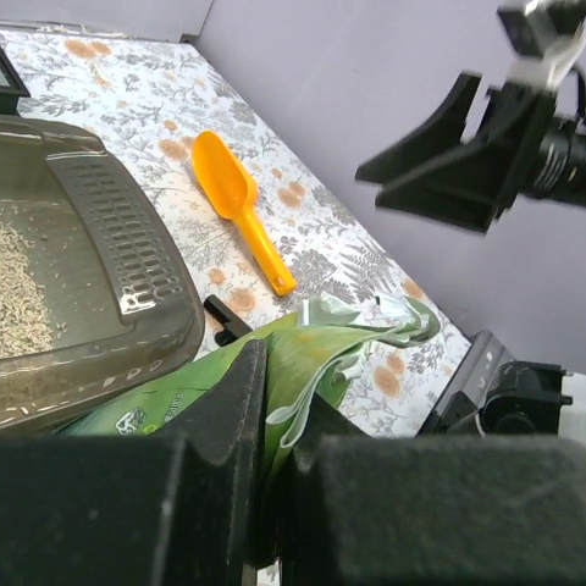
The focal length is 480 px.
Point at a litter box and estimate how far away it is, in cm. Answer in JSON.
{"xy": [106, 263], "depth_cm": 36.2}
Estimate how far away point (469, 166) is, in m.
0.331
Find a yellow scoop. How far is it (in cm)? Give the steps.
Pixel: (224, 177)
Endpoints: (199, 136), (291, 290)
Apparent size = sqrt((291 - 199)**2 + (290 - 136)**2) = 179 px
True size ~ 22.7 cm
Depth = focal length * true size / apparent size = 480 * 22.7 / 179 = 60.9 cm
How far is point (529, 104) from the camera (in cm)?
30.6
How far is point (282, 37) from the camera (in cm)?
80.3
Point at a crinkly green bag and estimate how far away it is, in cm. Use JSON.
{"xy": [302, 372], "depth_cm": 10.7}
